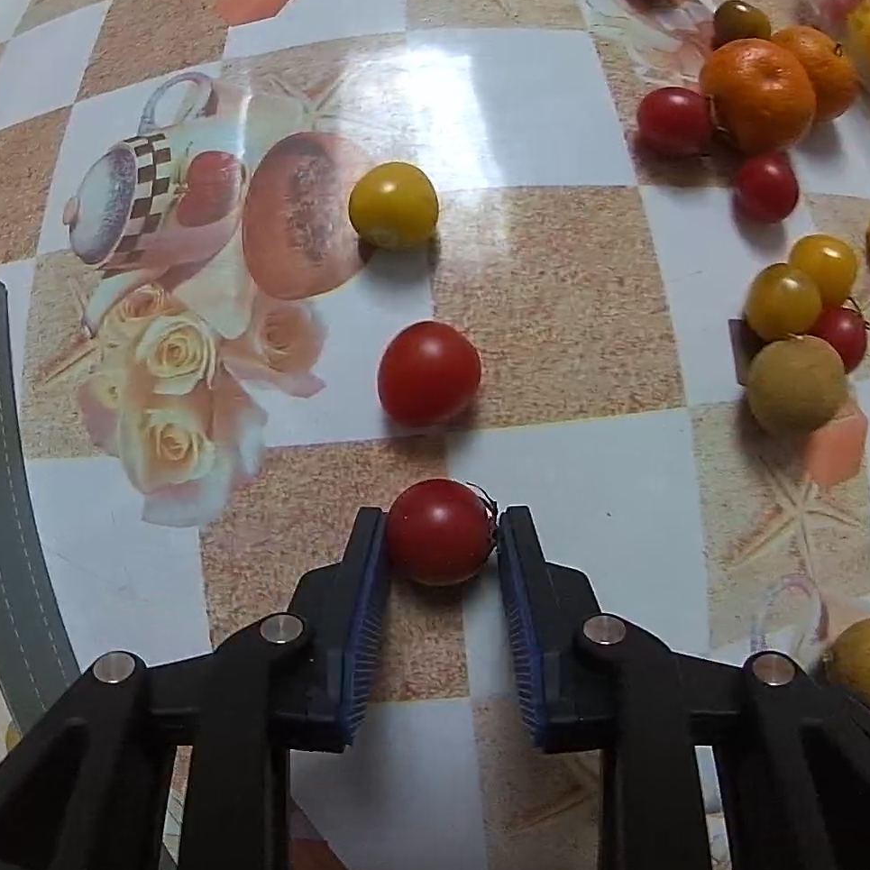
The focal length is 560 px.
To push the tan round fruit near x=797, y=389 out of the shot without it ever being centred, should the camera turn left or right?
Answer:
Left
If a robot correctly reported which side of the tomato near x=431, y=364 the tan round fruit near x=797, y=389 is on, what did it report, right or left?
Answer:
Right
